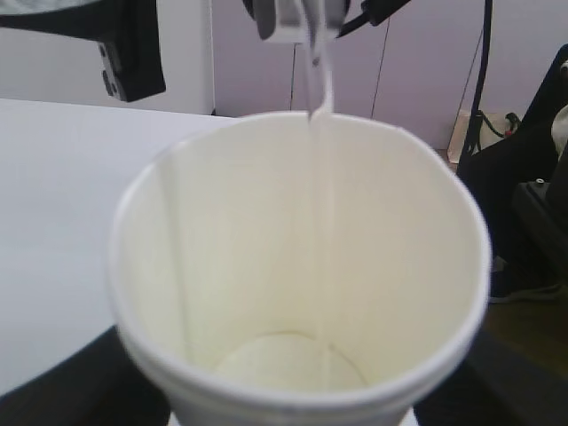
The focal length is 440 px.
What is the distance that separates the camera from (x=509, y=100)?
5.982ft

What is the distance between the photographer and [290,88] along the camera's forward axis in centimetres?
191.7

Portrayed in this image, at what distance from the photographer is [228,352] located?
14.1cm

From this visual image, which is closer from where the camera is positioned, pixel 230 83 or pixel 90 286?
pixel 90 286

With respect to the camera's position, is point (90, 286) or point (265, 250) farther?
point (90, 286)

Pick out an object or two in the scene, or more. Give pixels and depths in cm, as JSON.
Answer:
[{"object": "paper cup", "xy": [302, 267], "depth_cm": 14.3}]

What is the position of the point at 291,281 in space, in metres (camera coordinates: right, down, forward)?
(0.002, 0.028, 0.145)

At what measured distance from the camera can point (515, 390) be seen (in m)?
0.07

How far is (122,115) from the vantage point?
55.9cm

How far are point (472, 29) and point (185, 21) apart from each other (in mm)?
1060

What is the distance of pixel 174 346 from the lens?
102 mm

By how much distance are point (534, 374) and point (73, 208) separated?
37.8cm

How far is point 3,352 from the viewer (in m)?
0.25

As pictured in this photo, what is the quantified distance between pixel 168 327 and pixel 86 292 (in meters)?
0.23

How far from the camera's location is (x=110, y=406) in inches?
2.69

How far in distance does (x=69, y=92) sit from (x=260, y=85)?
3.787 feet

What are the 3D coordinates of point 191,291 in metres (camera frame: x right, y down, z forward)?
(-0.025, 0.025, 0.118)

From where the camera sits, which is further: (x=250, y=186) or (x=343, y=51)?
(x=343, y=51)
